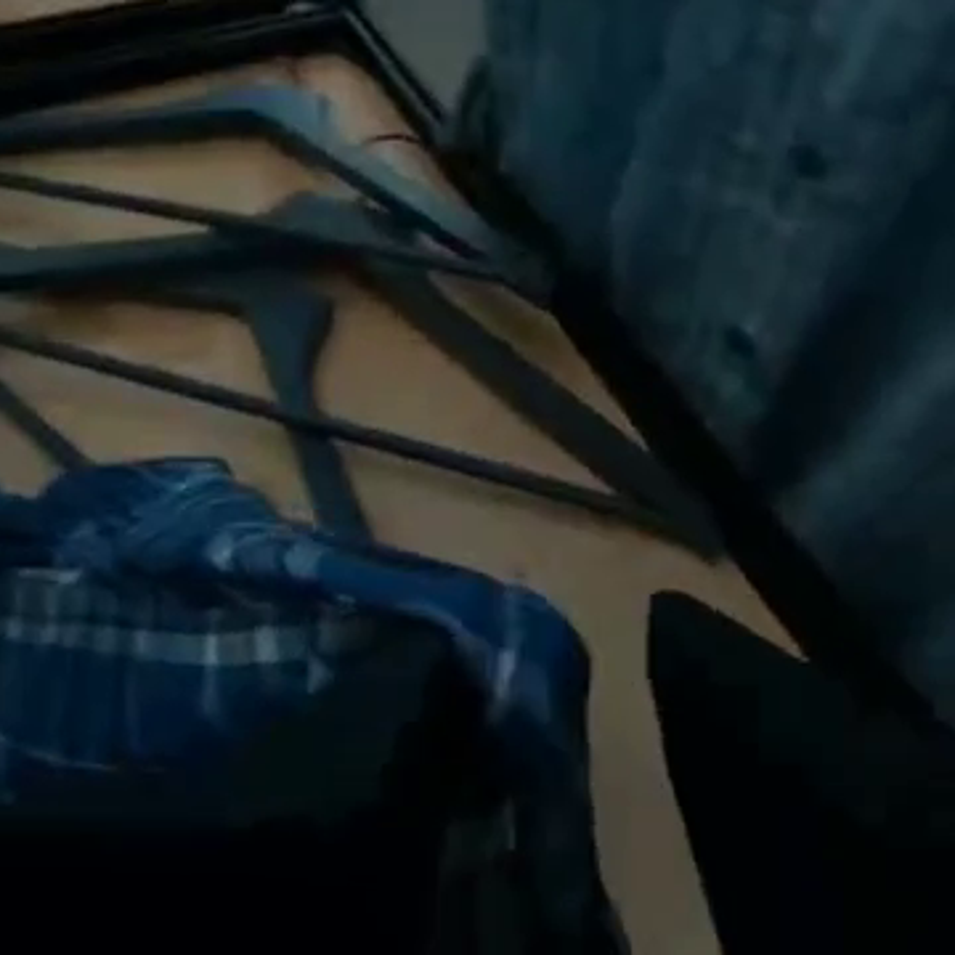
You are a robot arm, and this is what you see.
How much higher or lower than the tool line is the cloth near (x=929, y=210), as seen by the wrist camera? Reply in plain English.
Answer:
Roughly 4.0 cm up.
Left or right: where is the cloth near (x=929, y=210) relative to the jaws? Reply in plain English.
Answer:
Right!
How far ahead of the fingertips, along the approach axis, is the cloth near (x=929, y=210)? Reply in plain English.
Answer:
Around 19.6 cm forward.
